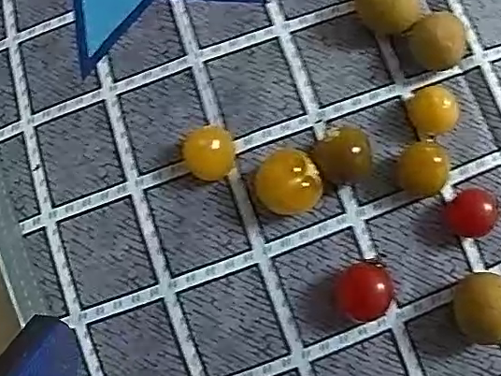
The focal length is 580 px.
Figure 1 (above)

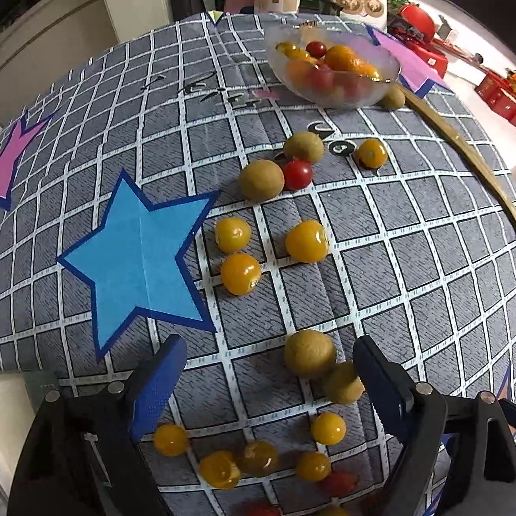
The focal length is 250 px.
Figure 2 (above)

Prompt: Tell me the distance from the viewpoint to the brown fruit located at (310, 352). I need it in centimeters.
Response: about 11.2 centimetres

